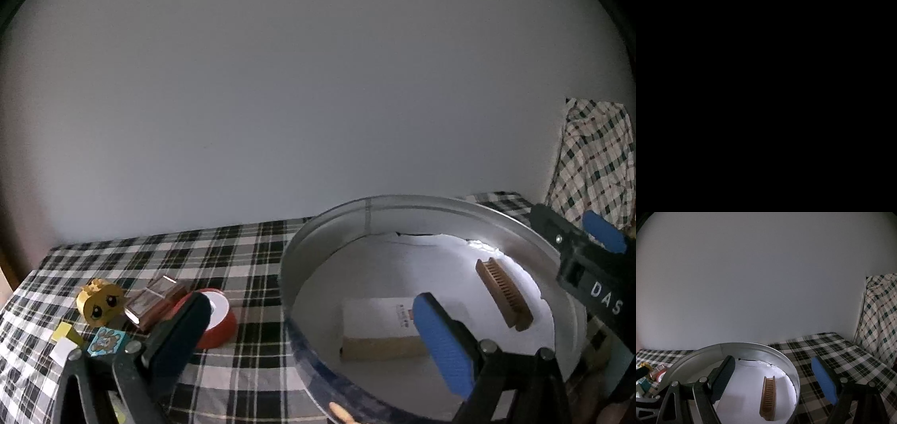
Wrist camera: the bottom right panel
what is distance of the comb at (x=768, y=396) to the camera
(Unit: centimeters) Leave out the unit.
15.4
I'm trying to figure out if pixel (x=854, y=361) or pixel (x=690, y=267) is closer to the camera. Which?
pixel (x=854, y=361)
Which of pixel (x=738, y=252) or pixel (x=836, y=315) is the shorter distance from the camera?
pixel (x=738, y=252)
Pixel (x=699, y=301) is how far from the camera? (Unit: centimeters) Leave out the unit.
34.5
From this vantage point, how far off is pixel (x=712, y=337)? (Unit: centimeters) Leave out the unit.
38.1
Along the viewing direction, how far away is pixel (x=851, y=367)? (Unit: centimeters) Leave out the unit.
20.7
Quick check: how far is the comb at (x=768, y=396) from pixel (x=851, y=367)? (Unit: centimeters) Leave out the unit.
23.0
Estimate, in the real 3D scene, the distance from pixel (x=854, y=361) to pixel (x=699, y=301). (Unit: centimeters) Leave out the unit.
54.3
